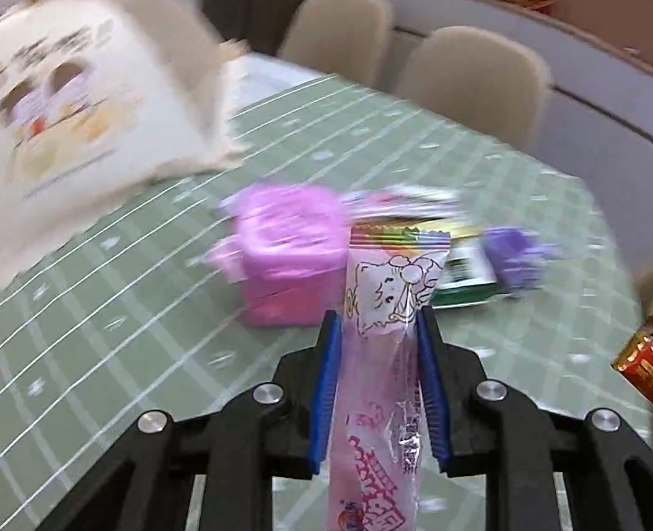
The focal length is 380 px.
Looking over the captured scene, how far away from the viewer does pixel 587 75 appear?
854mm

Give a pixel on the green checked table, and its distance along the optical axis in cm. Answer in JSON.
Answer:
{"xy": [100, 331], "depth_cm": 29.2}

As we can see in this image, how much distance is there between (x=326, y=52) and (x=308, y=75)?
1.734ft

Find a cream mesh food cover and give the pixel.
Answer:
(70, 133)

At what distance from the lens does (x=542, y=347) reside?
315 millimetres

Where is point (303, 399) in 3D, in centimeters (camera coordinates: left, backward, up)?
(0.6, -8.0, -3.0)

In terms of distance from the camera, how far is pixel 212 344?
0.30 m

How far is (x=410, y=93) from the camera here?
966 mm

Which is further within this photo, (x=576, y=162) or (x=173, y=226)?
(x=576, y=162)

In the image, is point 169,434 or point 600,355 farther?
point 600,355

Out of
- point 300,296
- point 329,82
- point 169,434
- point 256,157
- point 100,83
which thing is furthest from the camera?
point 329,82

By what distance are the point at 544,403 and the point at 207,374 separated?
28.2 centimetres

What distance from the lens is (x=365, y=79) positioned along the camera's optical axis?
1091mm

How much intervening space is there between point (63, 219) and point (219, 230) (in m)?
0.19

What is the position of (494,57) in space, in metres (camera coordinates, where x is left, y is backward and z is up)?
(-0.424, -0.808, 0.538)

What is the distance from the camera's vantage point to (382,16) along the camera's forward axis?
99.0 cm

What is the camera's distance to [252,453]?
0.205ft

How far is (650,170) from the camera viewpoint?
0.86 m

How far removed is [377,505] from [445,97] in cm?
101.8

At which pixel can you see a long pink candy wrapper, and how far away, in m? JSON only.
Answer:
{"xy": [380, 393], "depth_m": 0.110}
